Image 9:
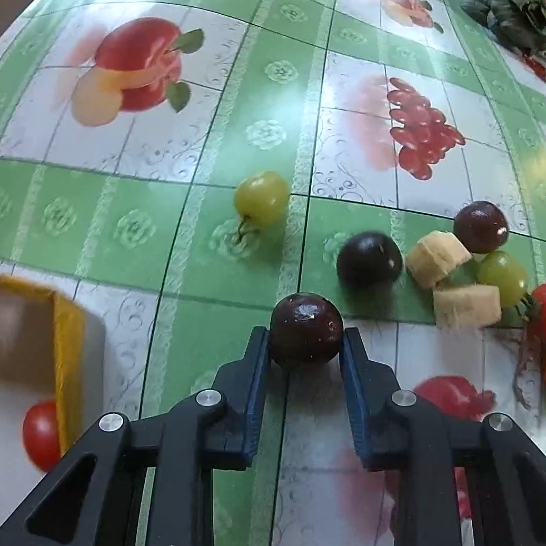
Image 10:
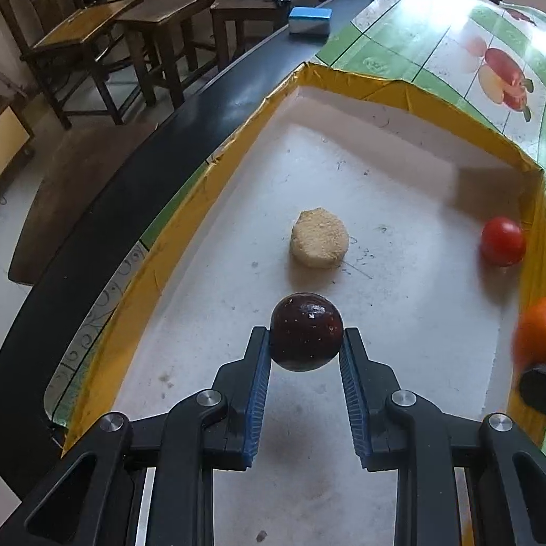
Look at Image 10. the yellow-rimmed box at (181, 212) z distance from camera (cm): 13.2
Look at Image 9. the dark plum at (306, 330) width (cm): 2.7
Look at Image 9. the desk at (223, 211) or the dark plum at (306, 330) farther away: desk
